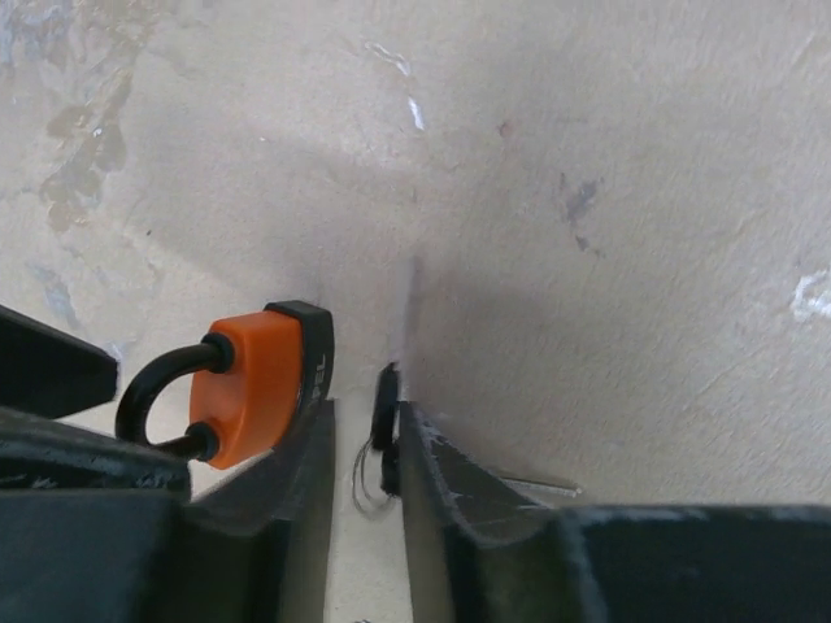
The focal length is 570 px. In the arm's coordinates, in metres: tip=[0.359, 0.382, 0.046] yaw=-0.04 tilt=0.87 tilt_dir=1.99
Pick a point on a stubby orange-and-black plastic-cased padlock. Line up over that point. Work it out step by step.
Stubby orange-and-black plastic-cased padlock: pixel (260, 362)
Where the gripper would land: (407, 401)
Error right in the picture ~ -0.028 m
Error up in the picture ~ 0.014 m
Picture right, in the arm's axes = (cos(yaw), sin(yaw)) = (cos(-0.04), sin(-0.04)) = (0.999, -0.040)
Picture up, in the arm's axes = (-sin(yaw), cos(yaw)) = (0.040, 0.999)
Move = error right * picture right + error up * picture up = -0.028 * (0.999, -0.040) + 0.014 * (0.040, 0.999) = (-0.027, 0.015) m
Goal = tip + move = (0.359, 0.382) + (-0.027, 0.015) = (0.332, 0.397) m
Length of the move = sqrt((-0.027)**2 + 0.015**2) = 0.031 m
Lined up already (within 0.02 m)? 0.031 >= 0.02, so no
